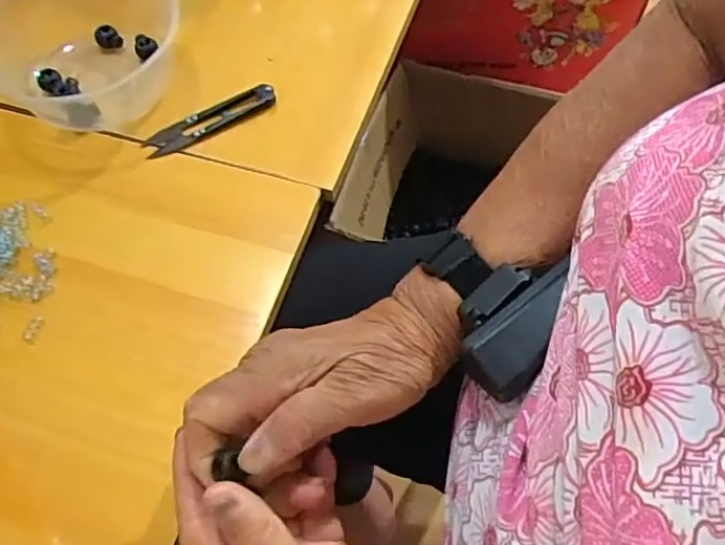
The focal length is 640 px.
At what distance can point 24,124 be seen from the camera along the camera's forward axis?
472mm

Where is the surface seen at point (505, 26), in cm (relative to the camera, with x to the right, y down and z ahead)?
(19.5, -33.4, 86.4)

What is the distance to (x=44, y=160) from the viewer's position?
456 millimetres

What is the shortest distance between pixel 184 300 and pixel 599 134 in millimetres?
261

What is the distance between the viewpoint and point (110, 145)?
458mm

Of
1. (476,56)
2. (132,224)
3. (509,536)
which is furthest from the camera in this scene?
(476,56)

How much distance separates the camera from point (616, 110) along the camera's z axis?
293 mm

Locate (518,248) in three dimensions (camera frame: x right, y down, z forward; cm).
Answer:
(7.5, -1.1, 30.5)

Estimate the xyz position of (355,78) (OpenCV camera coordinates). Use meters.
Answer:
(-0.007, -0.207, 0.676)

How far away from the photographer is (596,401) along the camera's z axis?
212mm

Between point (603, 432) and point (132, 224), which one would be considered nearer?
point (603, 432)

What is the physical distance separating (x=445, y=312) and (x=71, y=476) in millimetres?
231

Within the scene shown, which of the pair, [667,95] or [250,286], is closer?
[667,95]

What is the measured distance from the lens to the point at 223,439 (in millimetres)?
295

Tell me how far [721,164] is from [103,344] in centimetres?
34.5

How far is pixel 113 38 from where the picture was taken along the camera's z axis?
1.648 ft

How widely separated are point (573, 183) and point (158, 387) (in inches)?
10.21

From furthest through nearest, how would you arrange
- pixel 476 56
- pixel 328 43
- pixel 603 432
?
1. pixel 476 56
2. pixel 328 43
3. pixel 603 432

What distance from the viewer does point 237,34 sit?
2.035 feet

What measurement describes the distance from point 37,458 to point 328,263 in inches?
8.18

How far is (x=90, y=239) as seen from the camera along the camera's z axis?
0.423 meters

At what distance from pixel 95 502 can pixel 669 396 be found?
11.90 inches
